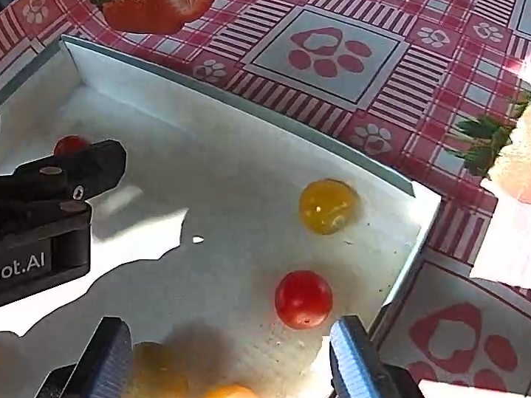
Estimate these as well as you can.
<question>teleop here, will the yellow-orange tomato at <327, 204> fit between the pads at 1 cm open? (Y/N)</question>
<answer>N.</answer>
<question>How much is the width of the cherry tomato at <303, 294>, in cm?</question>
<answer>2.1 cm or so.</answer>
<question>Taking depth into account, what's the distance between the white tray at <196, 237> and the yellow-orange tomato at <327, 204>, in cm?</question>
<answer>Somewhere around 5.6 cm.</answer>
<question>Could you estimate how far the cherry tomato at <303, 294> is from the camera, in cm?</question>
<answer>The cherry tomato at <303, 294> sits about 15.5 cm away.</answer>
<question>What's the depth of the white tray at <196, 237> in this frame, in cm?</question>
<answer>Estimated at 19.1 cm.</answer>
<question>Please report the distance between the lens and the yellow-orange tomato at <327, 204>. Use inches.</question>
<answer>That's 6.8 in.</answer>
